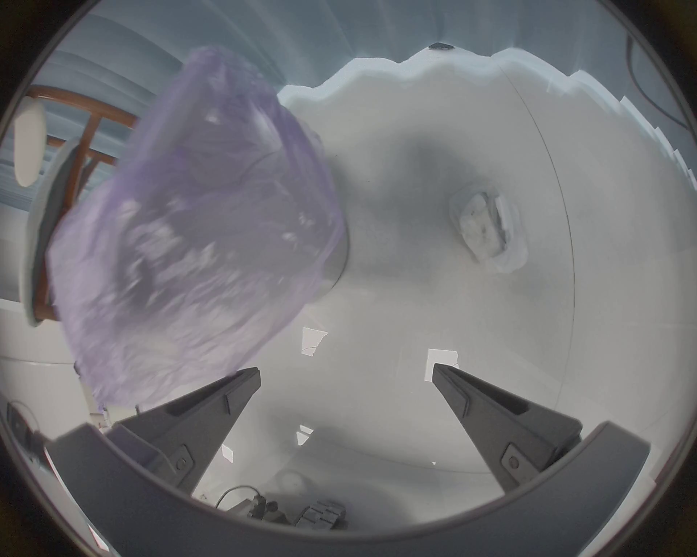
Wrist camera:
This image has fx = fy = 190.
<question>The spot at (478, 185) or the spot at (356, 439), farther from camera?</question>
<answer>the spot at (356, 439)</answer>
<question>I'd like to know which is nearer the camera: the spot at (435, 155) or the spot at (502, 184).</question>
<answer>the spot at (502, 184)</answer>
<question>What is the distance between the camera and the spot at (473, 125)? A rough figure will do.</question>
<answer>~8 inches</answer>
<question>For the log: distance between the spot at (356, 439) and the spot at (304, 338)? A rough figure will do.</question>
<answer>~7 inches</answer>
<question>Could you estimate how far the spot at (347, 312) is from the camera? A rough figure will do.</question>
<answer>~10 inches</answer>
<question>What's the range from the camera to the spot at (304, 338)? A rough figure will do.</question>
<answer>~11 inches</answer>
